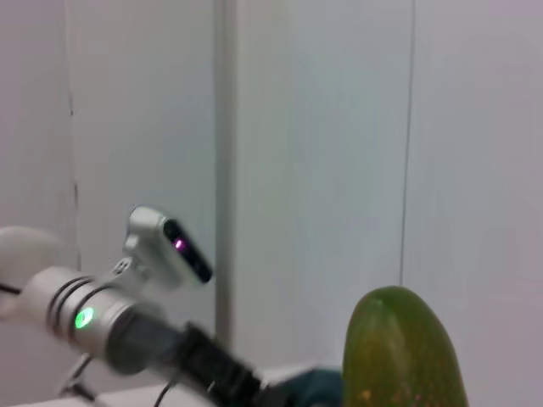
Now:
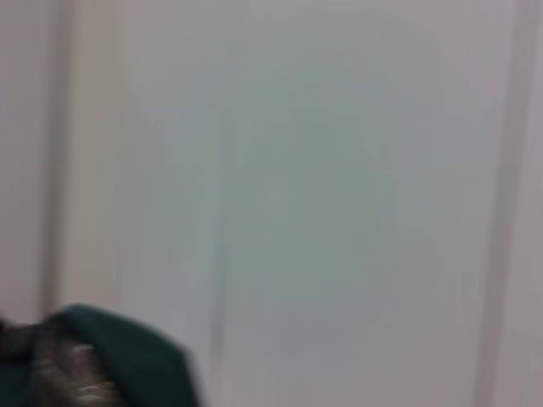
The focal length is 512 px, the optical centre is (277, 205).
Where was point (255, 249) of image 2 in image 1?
[439, 238]
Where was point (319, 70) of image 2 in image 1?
[531, 52]
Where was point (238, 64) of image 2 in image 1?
[427, 38]
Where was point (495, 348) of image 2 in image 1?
out of view
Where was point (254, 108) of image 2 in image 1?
[444, 89]
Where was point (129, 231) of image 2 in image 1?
[299, 199]
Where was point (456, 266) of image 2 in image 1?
out of view
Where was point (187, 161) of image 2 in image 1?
[363, 138]
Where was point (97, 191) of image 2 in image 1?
[267, 157]
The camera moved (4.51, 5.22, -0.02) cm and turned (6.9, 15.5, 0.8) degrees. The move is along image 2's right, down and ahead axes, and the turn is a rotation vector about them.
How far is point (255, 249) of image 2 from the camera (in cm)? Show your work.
Match in image 1: (439, 238)
Lens distortion: small
Corrected for the turn = (439, 238) rotated by (-6.9, -15.5, -0.8) degrees = (297, 297)
Parallax in y = 297 - 249 = 48 px
Pixels from centre = 297 - 205 = 92 px
Depth = (focal length · move down - pixels from centre · move ahead) / parallax = (512 · 5.22 - 92 · (-0.02)) / 48 = (2672.64 - (-1.84)) / 48 = 2674.48 / 48 = 55.7 cm
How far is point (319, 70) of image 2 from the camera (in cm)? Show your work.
Match in image 1: (531, 52)
Lens distortion: small
Corrected for the turn = (531, 52) rotated by (-6.9, -15.5, -0.8) degrees = (370, 125)
Parallax in y = 125 - 70 = 55 px
Pixels from centre = 125 - 205 = -80 px
Depth = (focal length · move down - pixels from centre · move ahead) / parallax = (512 · 5.22 - (-80) · (-0.02)) / 55 = (2672.64 - 1.6) / 55 = 2671.04 / 55 = 48.6 cm
